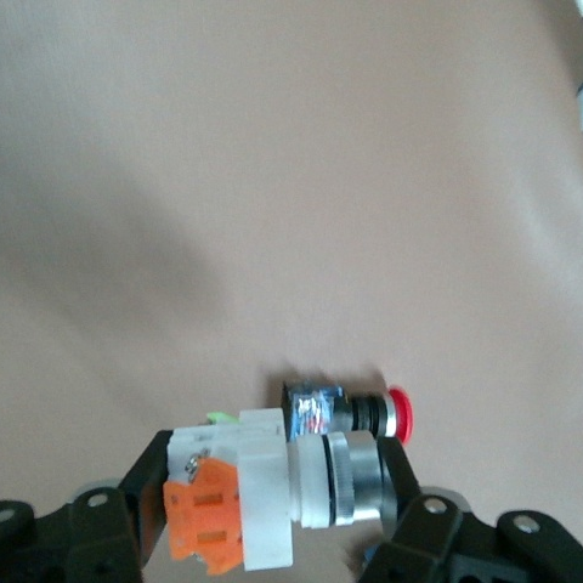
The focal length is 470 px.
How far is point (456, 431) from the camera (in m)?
0.332
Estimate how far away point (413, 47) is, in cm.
28.1
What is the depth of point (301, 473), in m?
0.134
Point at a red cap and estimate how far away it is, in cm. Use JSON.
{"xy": [403, 407], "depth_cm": 28.4}
